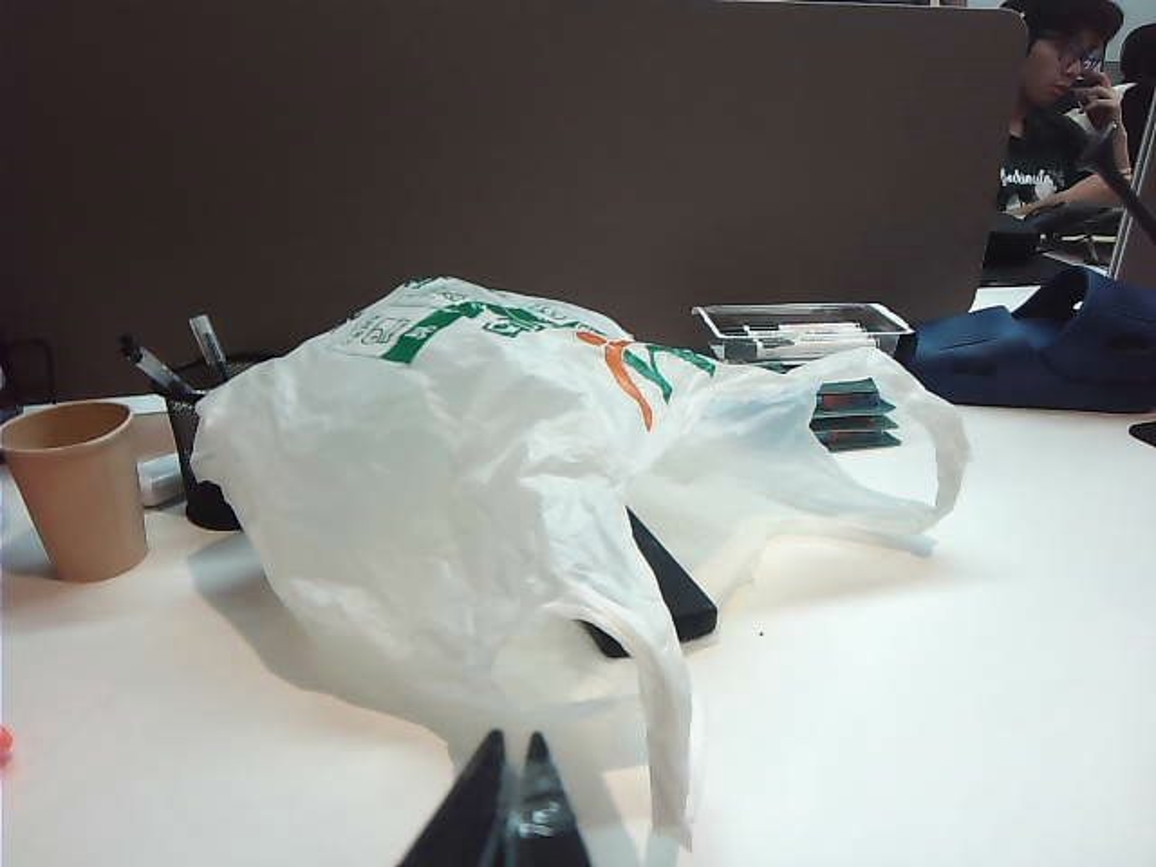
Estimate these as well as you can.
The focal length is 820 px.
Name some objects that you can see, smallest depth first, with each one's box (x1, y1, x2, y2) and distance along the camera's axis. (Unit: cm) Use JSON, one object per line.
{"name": "white plastic bag", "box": [193, 278, 966, 840], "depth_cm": 38.2}
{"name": "brown paper cup", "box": [0, 401, 146, 582], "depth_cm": 46.5}
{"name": "pen", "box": [119, 334, 202, 403], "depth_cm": 54.3}
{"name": "black mesh pen holder", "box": [164, 352, 273, 531], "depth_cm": 56.4}
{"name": "pen", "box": [190, 314, 228, 383], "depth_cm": 58.8}
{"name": "white eraser", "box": [137, 453, 184, 506], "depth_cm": 59.9}
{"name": "teal packet", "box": [815, 430, 901, 452], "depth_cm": 68.5}
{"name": "teal packet", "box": [811, 414, 898, 434], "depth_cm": 69.0}
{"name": "teal packet", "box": [816, 378, 881, 412], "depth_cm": 69.1}
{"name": "blue fabric bag", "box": [898, 267, 1156, 412], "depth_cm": 73.6}
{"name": "clear plastic tray", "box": [692, 303, 912, 367], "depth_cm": 74.2}

